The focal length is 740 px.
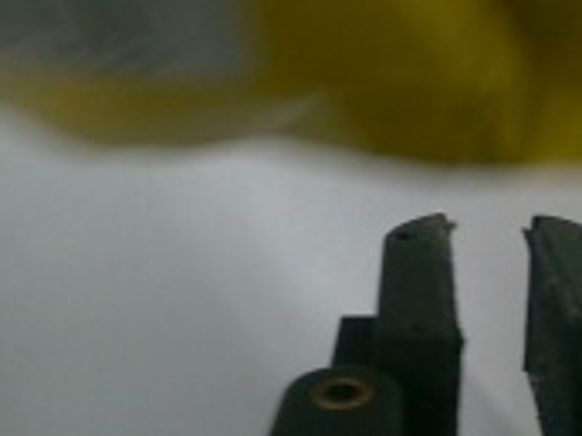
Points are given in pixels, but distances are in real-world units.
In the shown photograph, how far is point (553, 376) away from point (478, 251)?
0.07 m

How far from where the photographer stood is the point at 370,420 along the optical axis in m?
0.07

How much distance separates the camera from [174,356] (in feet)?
0.51

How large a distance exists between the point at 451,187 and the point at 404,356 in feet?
0.31

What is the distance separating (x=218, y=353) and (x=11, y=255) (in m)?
0.06

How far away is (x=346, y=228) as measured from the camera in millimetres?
164

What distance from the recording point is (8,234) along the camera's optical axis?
0.19 m

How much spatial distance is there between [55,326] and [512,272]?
9.8 centimetres

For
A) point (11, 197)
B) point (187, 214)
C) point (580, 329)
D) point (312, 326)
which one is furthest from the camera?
point (11, 197)

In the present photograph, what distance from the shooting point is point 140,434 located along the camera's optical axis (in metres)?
0.14

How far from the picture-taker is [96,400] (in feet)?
0.50

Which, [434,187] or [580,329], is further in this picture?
[434,187]

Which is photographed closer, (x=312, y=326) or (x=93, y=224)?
(x=312, y=326)

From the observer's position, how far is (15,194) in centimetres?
20.1

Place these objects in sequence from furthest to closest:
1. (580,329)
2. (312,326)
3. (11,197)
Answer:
(11,197)
(312,326)
(580,329)

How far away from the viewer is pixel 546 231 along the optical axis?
0.295 feet

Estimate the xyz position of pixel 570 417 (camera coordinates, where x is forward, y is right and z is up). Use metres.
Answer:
(0.071, 0.028, -0.020)

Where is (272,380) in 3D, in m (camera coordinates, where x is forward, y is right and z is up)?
(0.144, -0.003, -0.031)

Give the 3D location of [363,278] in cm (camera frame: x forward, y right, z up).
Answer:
(15.3, 1.5, -1.3)

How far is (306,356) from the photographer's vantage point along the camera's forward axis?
0.14m

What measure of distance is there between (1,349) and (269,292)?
58 millimetres

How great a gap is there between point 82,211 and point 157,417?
6.4cm
